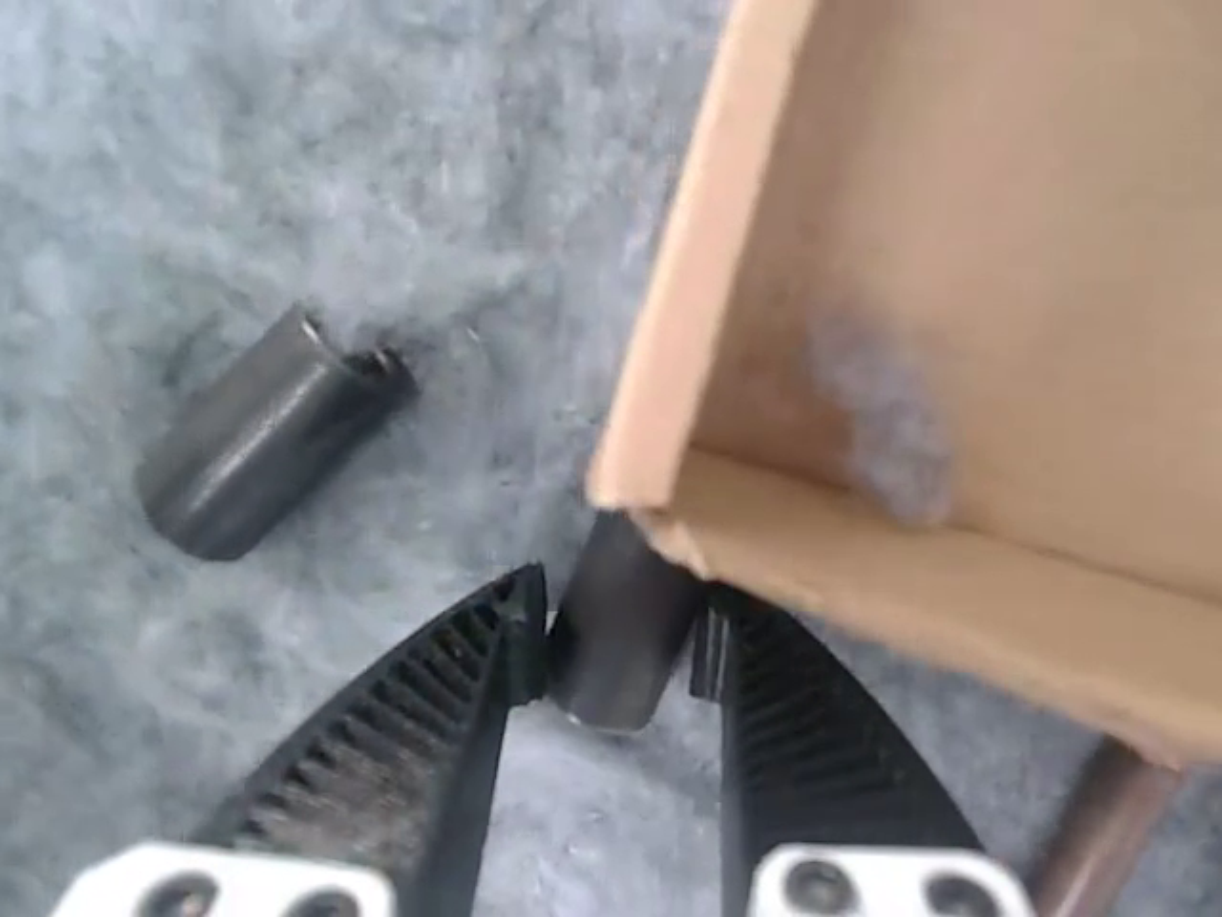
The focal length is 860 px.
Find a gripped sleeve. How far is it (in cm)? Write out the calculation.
Position in the image: (621, 650)
Endpoints: (560, 601), (680, 652)
Size in the image = sqrt((680 - 560)^2 + (652 - 601)^2) = 130 px
Actual size: about 1.9 cm
Distance = focal length * actual size / size in the image = 860 * 1.9 / 130 = 12.6 cm
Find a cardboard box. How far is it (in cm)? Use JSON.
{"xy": [686, 344], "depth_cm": 7.3}
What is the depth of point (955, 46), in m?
0.118
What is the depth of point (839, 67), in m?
0.120
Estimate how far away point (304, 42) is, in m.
0.126
